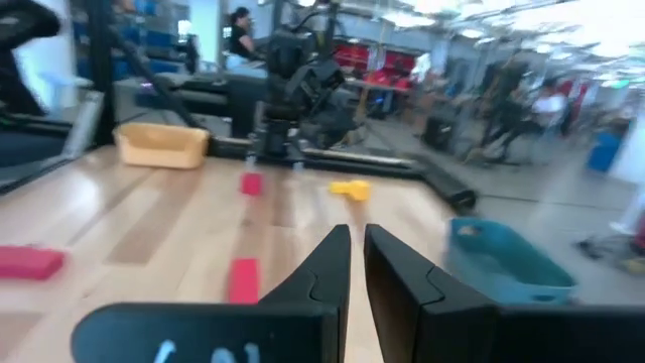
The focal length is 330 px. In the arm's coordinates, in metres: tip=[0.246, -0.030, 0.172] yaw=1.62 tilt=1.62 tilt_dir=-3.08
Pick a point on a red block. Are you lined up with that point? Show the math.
Red block: pixel (243, 278)
Going straight down, the gripper lands: below the picture
Error right in the picture ≈ -0.075 m
Error up in the picture ≈ 0.200 m
Picture right, in the arm's axes = (cos(yaw), sin(yaw)) = (cos(1.62), sin(1.62)) = (-0.049, 0.999)
Picture up, in the arm's axes = (-sin(yaw), cos(yaw)) = (-0.999, -0.049)
Move = error right × picture right + error up × picture up = -0.075 × (-0.049, 0.999) + 0.200 × (-0.999, -0.049) = (-0.196, -0.085) m
Goal = tip + move = (0.246, -0.030) + (-0.196, -0.085) = (0.050, -0.115) m
Length of the move = √((-0.196)² + (-0.085)²) = 0.214 m
Lined up (within 0.02 m)? 0.214 ≥ 0.02, so no
